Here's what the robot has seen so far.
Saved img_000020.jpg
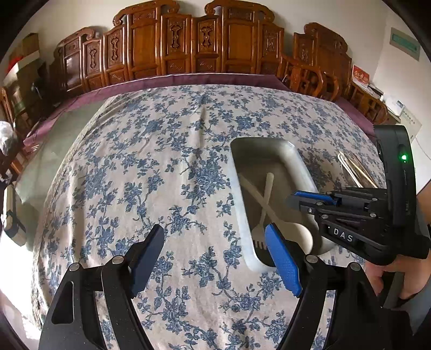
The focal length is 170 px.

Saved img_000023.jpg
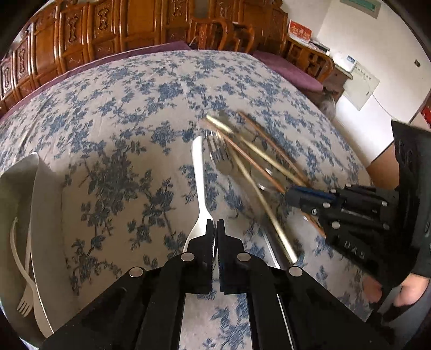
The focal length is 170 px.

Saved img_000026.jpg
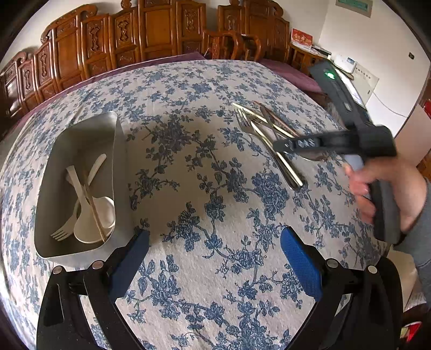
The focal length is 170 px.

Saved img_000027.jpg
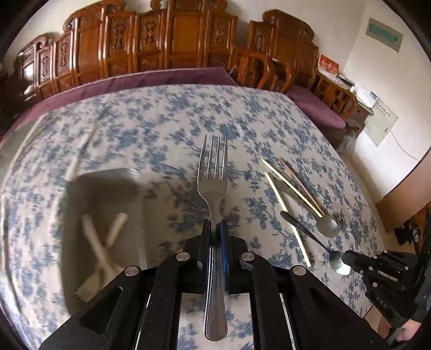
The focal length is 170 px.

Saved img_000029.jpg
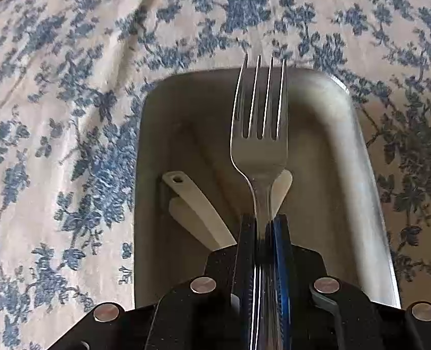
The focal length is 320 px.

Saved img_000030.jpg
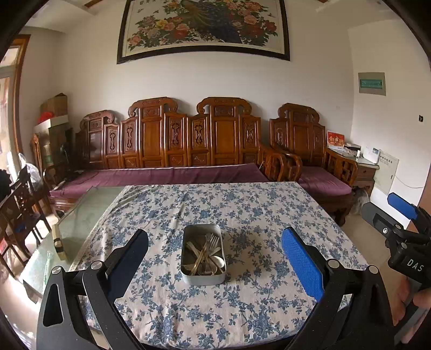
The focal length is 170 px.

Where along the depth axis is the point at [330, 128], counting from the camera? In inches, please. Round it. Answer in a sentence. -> The point at [330, 128] sits 61 inches from the camera.
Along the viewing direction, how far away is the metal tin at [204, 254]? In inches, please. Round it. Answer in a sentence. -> The estimated depth of the metal tin at [204, 254] from the camera is 19 inches.
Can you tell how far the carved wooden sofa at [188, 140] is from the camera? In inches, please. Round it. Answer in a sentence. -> The camera is separated from the carved wooden sofa at [188, 140] by 59 inches.
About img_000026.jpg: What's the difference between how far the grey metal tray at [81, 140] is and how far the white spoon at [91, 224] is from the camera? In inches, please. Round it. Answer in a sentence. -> The extra depth of the grey metal tray at [81, 140] over the white spoon at [91, 224] is 3 inches.
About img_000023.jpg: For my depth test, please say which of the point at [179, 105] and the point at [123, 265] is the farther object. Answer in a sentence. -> Out of the point at [179, 105] and the point at [123, 265], the one further from the camera is the point at [179, 105].
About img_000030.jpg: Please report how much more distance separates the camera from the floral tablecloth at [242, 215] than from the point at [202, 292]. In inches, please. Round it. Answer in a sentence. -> Relative to the camera, the floral tablecloth at [242, 215] is deeper than the point at [202, 292] by 12 inches.
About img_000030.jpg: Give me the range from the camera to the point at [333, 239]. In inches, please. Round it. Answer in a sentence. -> The distance from the camera to the point at [333, 239] is 20 inches.
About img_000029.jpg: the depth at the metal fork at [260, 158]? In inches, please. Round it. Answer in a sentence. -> The metal fork at [260, 158] appears at a camera distance of 6 inches.
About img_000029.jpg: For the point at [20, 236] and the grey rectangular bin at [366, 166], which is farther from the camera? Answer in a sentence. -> From the camera's viewpoint, the farther of the point at [20, 236] and the grey rectangular bin at [366, 166] is the point at [20, 236].
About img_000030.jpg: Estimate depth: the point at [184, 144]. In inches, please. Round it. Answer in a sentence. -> The distance between the lens and the point at [184, 144] is 60 inches.
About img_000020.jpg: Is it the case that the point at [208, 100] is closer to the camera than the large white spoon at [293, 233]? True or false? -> false
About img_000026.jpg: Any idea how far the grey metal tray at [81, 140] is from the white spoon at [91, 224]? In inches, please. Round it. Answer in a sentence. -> The actual distance between the grey metal tray at [81, 140] and the white spoon at [91, 224] is close to 7 inches.
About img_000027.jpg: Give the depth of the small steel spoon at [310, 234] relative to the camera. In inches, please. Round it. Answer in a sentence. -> The range from the camera to the small steel spoon at [310, 234] is 10 inches.
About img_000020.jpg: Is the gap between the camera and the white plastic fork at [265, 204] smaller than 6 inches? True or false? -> false
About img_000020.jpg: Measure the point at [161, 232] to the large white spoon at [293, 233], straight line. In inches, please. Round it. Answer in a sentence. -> distance from the point at [161, 232] to the large white spoon at [293, 233] is roughly 7 inches
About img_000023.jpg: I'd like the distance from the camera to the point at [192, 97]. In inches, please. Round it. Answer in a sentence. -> The camera depth at the point at [192, 97] is 10 inches.
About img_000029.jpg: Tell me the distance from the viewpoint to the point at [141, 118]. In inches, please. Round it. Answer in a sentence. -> From where the picture was taken, the point at [141, 118] is about 7 inches away.
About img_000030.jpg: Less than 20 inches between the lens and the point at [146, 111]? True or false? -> false
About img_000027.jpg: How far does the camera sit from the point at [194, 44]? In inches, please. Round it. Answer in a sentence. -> The distance from the camera to the point at [194, 44] comes out to 32 inches.
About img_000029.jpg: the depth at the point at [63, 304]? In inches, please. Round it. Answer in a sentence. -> The distance between the lens and the point at [63, 304] is 7 inches.
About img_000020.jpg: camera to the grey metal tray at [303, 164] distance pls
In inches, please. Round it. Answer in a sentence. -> From the lens, the grey metal tray at [303, 164] is about 10 inches away.
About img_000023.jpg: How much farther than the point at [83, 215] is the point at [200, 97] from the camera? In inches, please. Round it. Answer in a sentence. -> From the viewpoint, the point at [200, 97] is farther than the point at [83, 215] by approximately 5 inches.
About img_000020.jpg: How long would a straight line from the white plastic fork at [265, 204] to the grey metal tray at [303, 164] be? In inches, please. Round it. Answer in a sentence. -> The estimated distance from the grey metal tray at [303, 164] to the white plastic fork at [265, 204] is 4 inches.
